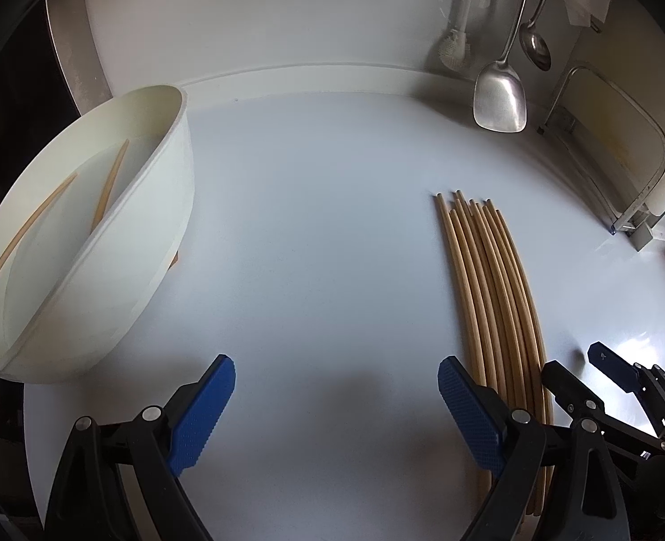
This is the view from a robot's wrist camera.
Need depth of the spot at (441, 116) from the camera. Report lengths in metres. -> I'd say 0.285 m.
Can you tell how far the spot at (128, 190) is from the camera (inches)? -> I'd say 3.6 in.
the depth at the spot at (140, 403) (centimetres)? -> The depth is 11.9 cm.
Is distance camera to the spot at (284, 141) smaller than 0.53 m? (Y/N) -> Y
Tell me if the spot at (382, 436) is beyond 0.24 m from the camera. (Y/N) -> N
